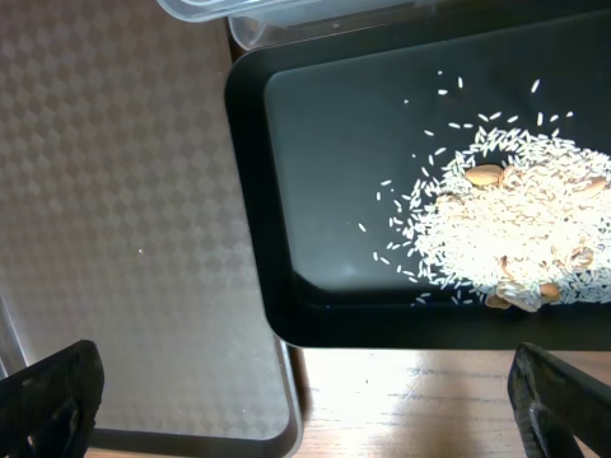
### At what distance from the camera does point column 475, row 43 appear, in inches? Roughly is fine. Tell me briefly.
Approximately 9 inches.

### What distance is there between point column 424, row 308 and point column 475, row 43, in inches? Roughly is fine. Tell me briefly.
About 7 inches.

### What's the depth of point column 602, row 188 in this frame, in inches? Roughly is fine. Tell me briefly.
Looks like 9 inches.

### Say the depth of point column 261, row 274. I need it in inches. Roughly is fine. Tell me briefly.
11 inches from the camera.

